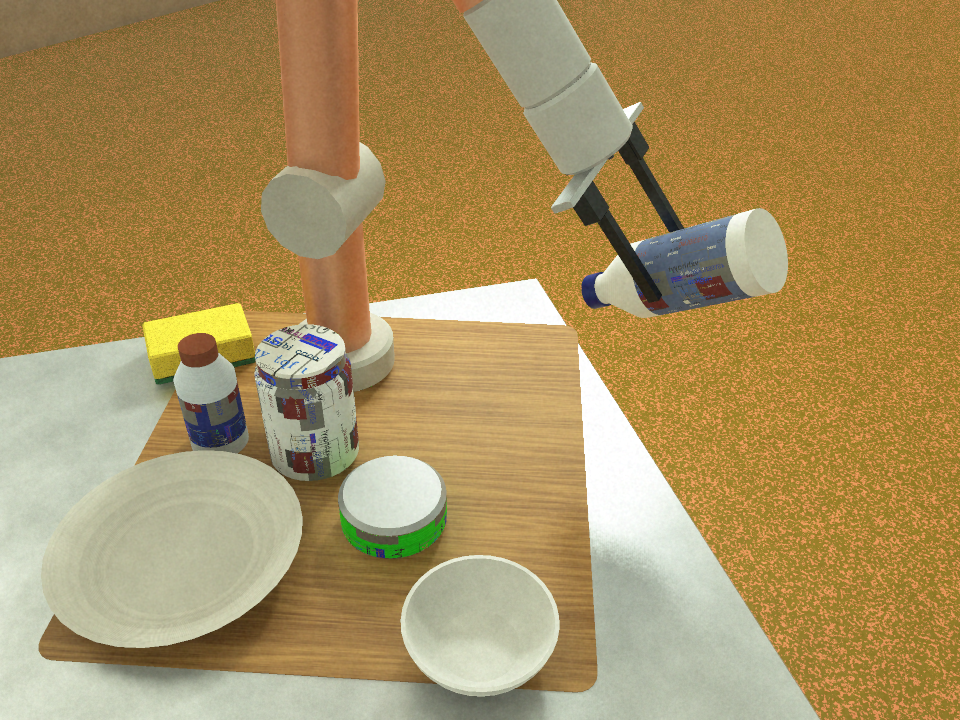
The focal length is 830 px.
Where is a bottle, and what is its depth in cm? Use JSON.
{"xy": [209, 396], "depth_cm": 68.2}
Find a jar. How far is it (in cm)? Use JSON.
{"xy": [307, 401], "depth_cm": 64.5}
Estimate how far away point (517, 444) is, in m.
0.745
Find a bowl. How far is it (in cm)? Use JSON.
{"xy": [480, 625], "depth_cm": 59.2}
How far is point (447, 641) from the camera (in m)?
0.582
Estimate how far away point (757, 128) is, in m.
2.864
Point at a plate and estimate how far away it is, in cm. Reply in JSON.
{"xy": [171, 549], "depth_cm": 64.2}
